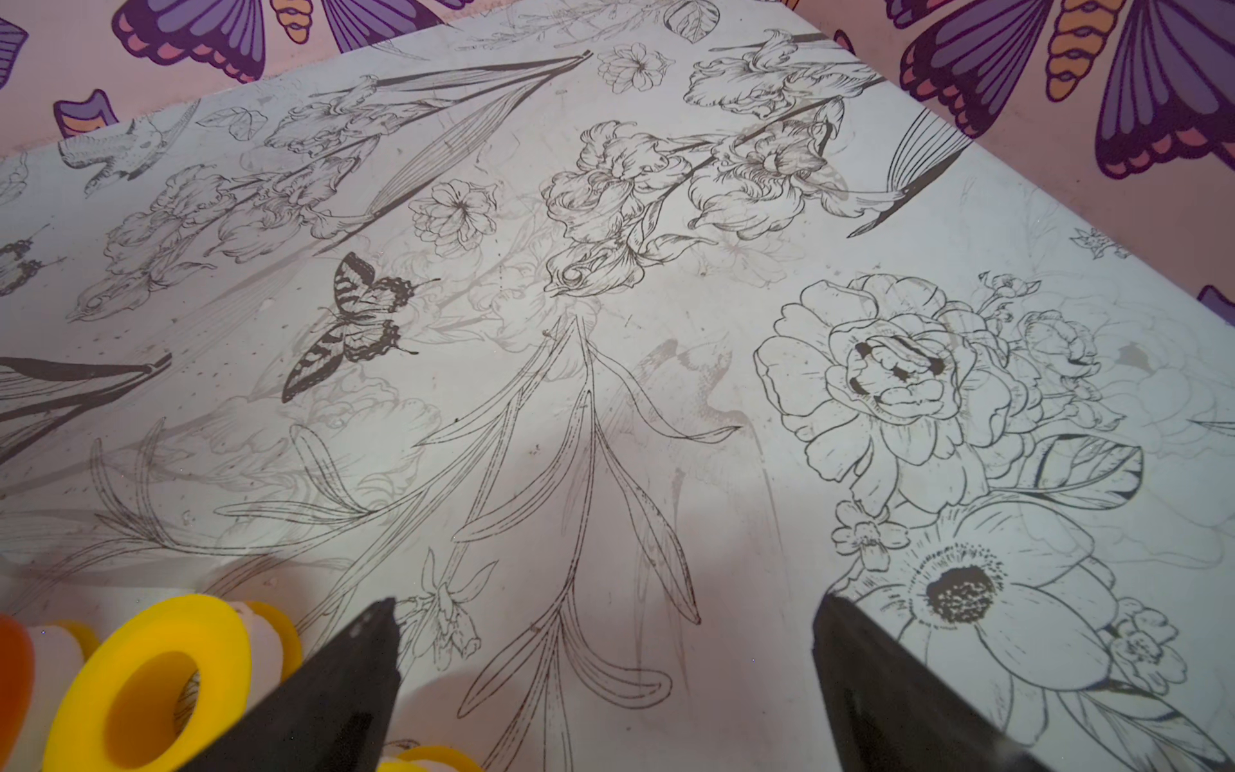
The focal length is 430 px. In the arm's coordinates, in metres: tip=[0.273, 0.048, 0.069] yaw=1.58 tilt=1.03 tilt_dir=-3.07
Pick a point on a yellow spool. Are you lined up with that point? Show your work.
Yellow spool: at (150, 682)
Where the gripper would land if lowered vertically: (628, 643)
Offset right in the picture: about -0.153 m
Offset up in the picture: about -0.013 m
Picture right, in the arm's axes = (cos(yaw), sin(yaw)) = (cos(1.58), sin(1.58)) = (-0.009, 1.000)
Picture up, in the arm's axes = (-sin(yaw), cos(yaw)) = (-1.000, -0.009)
Move = offset right * picture right + offset up * picture up = -0.153 * (-0.009, 1.000) + (-0.013) * (-1.000, -0.009) = (0.014, -0.153) m
New position = tip + move = (0.273, 0.048) + (0.014, -0.153) = (0.287, -0.105) m
Length of the move = sqrt(0.014^2 + (-0.153)^2) = 0.154 m
Lined up (within 0.02 m)? 0.154 >= 0.02, so no
